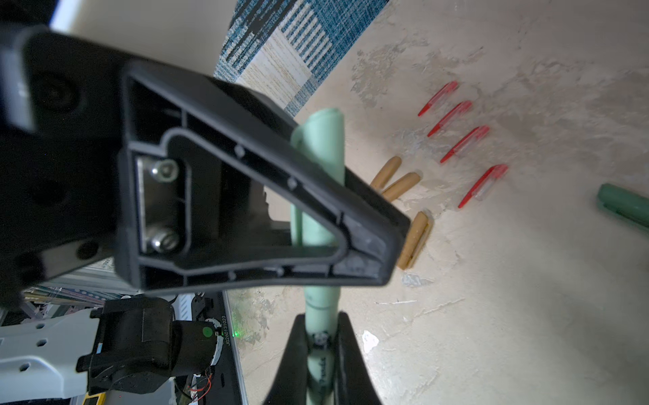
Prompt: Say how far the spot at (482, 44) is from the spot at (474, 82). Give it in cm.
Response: 5.4cm

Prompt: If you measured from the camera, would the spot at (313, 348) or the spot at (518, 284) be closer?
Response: The spot at (313, 348)

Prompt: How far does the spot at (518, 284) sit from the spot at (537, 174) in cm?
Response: 9.0cm

